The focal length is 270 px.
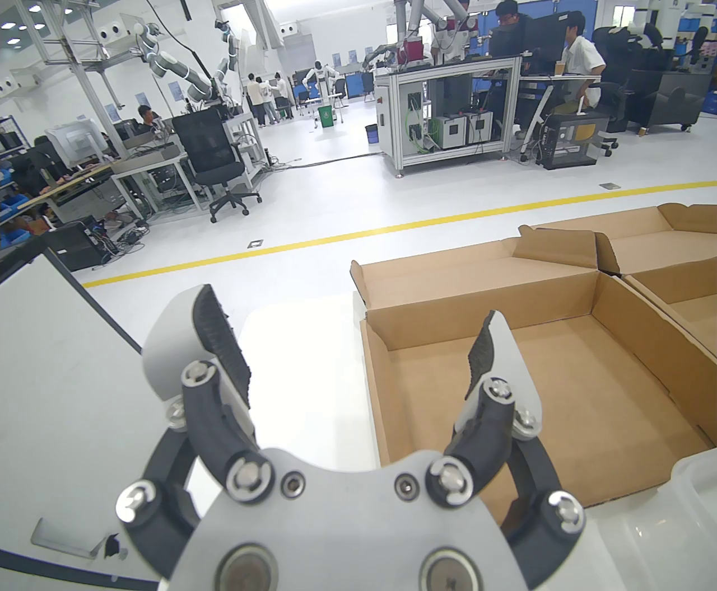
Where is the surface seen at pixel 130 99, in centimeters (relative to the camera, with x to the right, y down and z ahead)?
(-329.7, -302.9, 373.2)

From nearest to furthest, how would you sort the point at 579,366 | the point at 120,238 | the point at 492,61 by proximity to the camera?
the point at 579,366 < the point at 492,61 < the point at 120,238

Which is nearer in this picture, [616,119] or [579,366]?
[579,366]

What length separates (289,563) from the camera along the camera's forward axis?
4.6 centimetres

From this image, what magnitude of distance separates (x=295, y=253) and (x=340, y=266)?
1.452ft

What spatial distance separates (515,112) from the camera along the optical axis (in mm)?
2630

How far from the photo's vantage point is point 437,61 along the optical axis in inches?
103.80

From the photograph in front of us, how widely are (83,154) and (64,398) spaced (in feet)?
13.890

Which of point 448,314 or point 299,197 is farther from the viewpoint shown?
point 299,197

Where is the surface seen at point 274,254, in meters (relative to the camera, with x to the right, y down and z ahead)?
(-0.586, -0.358, 2.112)

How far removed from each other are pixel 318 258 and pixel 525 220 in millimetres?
1509

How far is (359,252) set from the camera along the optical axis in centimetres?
191.4

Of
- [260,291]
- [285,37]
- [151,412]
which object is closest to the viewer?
[151,412]

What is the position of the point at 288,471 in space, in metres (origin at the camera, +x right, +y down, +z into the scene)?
(-0.014, 0.040, 0.061)

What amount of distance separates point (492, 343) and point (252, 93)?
6724 millimetres

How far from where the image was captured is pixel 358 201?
103.24 inches

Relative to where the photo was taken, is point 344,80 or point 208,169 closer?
point 208,169

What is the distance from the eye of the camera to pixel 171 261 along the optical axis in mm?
2417

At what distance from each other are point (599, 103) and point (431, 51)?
192.3 cm

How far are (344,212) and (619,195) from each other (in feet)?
7.258

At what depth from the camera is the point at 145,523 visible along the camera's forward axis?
0.058 metres

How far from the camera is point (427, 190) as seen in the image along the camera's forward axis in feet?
8.332

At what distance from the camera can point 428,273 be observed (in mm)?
455
